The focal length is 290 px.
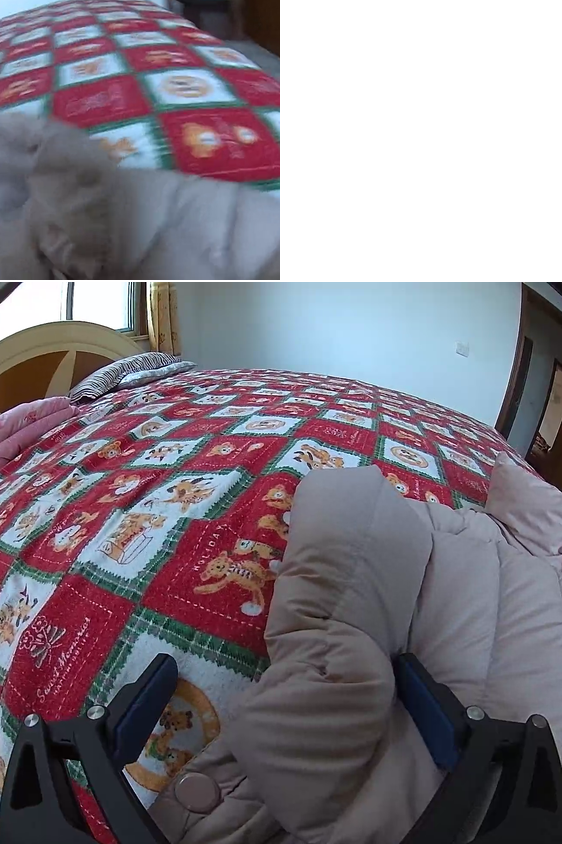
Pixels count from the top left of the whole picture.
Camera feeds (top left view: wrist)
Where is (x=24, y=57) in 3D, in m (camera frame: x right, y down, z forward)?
(-0.189, -0.152, 0.467)

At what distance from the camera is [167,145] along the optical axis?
22.9cm

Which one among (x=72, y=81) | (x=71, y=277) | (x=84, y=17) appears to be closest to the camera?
(x=71, y=277)

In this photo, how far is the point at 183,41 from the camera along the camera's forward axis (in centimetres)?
44.1

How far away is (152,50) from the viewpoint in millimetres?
407

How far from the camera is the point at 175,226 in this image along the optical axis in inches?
5.34

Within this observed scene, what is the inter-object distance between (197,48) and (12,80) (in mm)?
270

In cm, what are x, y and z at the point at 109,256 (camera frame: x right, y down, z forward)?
(-1.2, 5.0, 11.7)

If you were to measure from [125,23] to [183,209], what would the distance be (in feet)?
1.589

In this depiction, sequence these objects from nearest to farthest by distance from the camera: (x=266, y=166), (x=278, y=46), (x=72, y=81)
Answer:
1. (x=266, y=166)
2. (x=72, y=81)
3. (x=278, y=46)

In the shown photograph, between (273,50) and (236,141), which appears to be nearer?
(236,141)

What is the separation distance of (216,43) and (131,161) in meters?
0.315

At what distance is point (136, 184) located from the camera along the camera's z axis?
5.93 inches

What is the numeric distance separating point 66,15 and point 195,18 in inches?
103.28

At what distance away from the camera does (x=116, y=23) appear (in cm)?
55.2

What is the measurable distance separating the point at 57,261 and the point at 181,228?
2.40 inches

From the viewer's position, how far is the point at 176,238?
132 millimetres

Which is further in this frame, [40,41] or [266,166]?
[40,41]

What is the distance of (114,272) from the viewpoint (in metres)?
0.116

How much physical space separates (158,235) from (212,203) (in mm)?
32

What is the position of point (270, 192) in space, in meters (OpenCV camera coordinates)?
(0.093, 0.030, 0.186)

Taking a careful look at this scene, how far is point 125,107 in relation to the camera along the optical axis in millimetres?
281

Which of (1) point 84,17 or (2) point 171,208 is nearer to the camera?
(2) point 171,208
